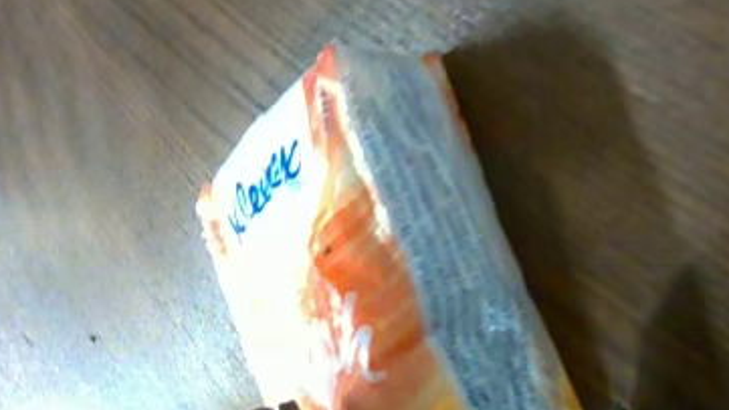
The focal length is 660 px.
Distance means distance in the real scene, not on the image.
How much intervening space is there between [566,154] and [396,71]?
0.029 m

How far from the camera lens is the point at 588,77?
0.303 feet

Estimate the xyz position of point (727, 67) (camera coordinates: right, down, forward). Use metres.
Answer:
(0.046, -0.017, 0.078)

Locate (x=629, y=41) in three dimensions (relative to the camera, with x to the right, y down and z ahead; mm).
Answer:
(37, -23, 87)

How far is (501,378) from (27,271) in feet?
0.781

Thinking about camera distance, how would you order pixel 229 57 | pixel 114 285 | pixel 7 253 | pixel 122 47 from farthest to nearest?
pixel 7 253 > pixel 114 285 > pixel 122 47 > pixel 229 57

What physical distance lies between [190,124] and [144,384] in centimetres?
9.3

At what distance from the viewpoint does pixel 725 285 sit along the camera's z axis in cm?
8.3

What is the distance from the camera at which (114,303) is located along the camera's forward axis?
0.221 m

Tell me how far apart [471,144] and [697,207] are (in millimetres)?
38

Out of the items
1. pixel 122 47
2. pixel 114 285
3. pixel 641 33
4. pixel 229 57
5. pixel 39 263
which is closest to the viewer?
pixel 641 33

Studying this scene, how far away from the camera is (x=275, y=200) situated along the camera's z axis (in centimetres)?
11.0

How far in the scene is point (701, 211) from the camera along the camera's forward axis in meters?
0.084

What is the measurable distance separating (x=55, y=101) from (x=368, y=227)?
0.171 meters

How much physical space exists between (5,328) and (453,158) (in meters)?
0.277

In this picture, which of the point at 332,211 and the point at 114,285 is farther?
the point at 114,285

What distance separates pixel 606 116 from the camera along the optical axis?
91 millimetres

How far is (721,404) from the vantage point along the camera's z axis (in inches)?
3.37

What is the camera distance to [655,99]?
0.282 feet

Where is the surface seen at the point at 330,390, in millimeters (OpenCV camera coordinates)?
(-5, 28, 99)

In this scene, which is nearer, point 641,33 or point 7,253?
point 641,33

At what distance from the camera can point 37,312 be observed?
275 millimetres

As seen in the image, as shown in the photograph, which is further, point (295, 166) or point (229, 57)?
point (229, 57)
